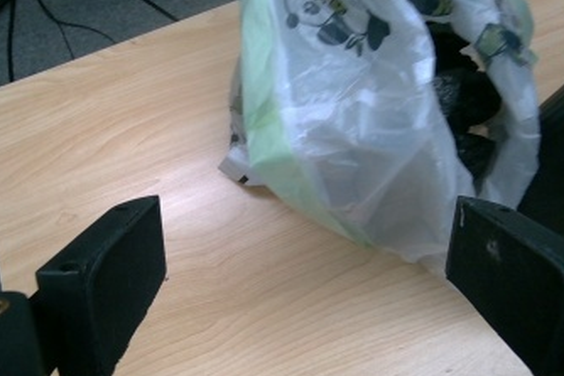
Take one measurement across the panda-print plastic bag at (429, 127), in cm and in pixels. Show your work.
Physical size ~ 22.8 cm
Opposite edges: (232, 127), (537, 127)
Size in the image = 537 - 232 = 305 px
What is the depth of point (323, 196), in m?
0.23
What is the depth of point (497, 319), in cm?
8.1
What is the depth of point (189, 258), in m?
0.36
